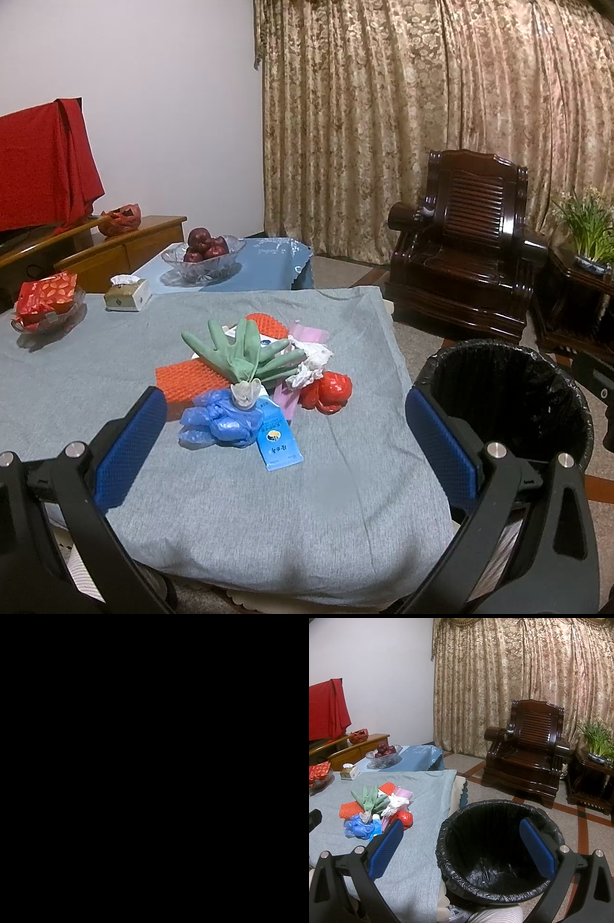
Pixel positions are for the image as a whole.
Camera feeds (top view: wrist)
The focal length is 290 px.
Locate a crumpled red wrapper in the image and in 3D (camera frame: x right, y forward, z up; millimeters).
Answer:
(328, 390), at (30, 389, -114)

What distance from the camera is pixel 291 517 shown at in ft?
0.828

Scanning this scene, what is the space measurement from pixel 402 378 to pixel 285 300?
33.8 cm

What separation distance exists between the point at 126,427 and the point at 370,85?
97.72 inches

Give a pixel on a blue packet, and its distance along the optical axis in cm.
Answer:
[278, 433], 35.1 cm

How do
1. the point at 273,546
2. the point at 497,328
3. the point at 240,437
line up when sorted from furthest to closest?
1. the point at 497,328
2. the point at 240,437
3. the point at 273,546

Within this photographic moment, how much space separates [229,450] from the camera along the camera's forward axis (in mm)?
331

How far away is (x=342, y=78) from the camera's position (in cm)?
180.1

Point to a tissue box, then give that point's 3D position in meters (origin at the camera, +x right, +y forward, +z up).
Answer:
(127, 293), at (-0.460, 0.644, 0.036)

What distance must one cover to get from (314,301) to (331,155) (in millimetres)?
1950

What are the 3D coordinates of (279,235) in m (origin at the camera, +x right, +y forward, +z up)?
(-0.257, 2.746, 0.692)

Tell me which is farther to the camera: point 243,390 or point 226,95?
point 226,95

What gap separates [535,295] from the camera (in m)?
1.515

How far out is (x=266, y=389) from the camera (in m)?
0.428

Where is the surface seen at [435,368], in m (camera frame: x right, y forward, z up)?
(0.205, 0.423, -0.096)

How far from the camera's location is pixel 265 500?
0.269 meters

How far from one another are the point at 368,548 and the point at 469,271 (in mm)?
1365

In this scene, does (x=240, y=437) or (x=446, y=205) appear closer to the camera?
(x=240, y=437)

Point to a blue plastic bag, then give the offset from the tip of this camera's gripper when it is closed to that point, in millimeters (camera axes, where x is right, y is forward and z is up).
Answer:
(222, 420), offset (-96, 202, -106)

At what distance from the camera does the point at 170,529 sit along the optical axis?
22.1 centimetres

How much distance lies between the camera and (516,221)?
4.594ft

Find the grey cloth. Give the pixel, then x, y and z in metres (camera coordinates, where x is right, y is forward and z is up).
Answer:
(49, 392), at (-0.497, 0.379, -0.167)

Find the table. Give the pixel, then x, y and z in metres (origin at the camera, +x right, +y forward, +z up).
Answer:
[379, 488], at (0.087, 0.280, -0.207)
